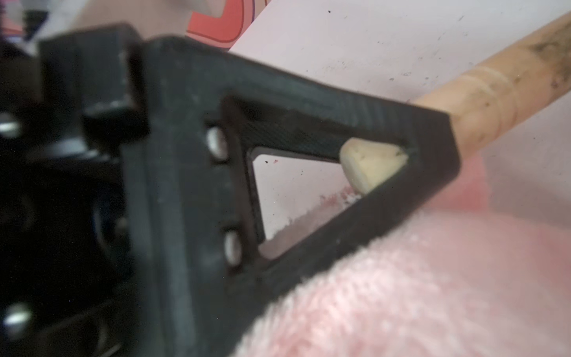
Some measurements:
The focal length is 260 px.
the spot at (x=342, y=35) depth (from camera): 26.9 centimeters
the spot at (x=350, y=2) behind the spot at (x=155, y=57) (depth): 22.7 centimeters
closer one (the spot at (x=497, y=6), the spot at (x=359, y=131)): the spot at (x=359, y=131)
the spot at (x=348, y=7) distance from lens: 28.3 centimeters
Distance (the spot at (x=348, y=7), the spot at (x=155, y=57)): 28.7 centimeters
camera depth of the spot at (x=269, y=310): 5.2 centimeters
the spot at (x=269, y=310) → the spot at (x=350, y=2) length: 31.6 centimeters
